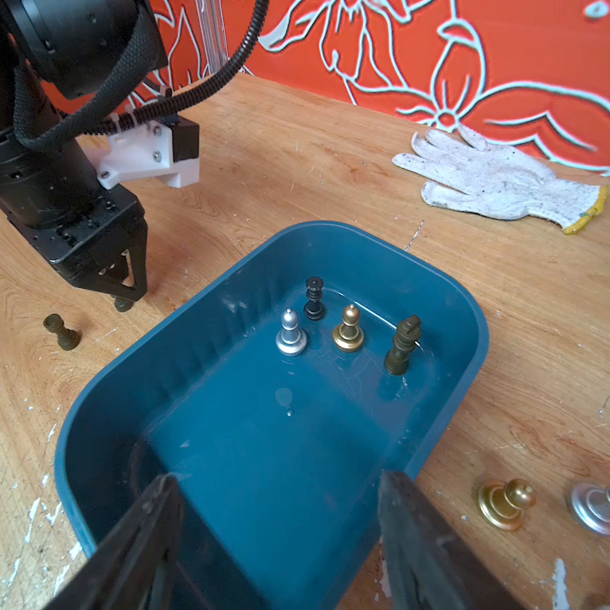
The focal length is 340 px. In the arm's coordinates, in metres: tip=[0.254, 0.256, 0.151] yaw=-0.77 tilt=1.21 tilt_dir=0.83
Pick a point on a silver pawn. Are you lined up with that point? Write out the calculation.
Silver pawn: pixel (291, 337)
Spot straight below the gripper: (297, 566)
Offset right in the image ≈ -0.001 m
Offset up in the image ≈ 0.137 m
Image right, in the arm's axes = (cos(yaw), sin(yaw)) = (cos(-0.77), sin(-0.77)) = (0.718, -0.696)
Image up, in the arm's axes = (-sin(yaw), cos(yaw)) = (0.696, 0.718)
Move = offset right * image right + offset up * image up = -0.001 * (0.718, -0.696) + 0.137 * (0.696, 0.718) = (0.095, 0.099) m
Goal = tip + move = (0.254, 0.256) + (0.095, 0.099) = (0.349, 0.355) m
Distance to move = sqrt(0.095^2 + 0.099^2) = 0.137 m
Lined up (within 0.02 m)? 0.137 >= 0.02, so no
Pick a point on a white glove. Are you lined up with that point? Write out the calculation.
White glove: pixel (505, 185)
Spot straight below the gripper: (297, 566)
Offset right in the image ≈ 0.238 m
Offset up in the image ≈ 0.317 m
Image right, in the arm's axes = (cos(yaw), sin(yaw)) = (cos(-0.77), sin(-0.77)) = (0.718, -0.696)
Image up, in the arm's axes = (-sin(yaw), cos(yaw)) = (0.696, 0.718)
Move = offset right * image right + offset up * image up = 0.238 * (0.718, -0.696) + 0.317 * (0.696, 0.718) = (0.392, 0.062) m
Goal = tip + move = (0.254, 0.256) + (0.392, 0.062) = (0.646, 0.318) m
Distance to move = sqrt(0.392^2 + 0.062^2) = 0.397 m
Lined up (within 0.02 m)? 0.397 >= 0.02, so no
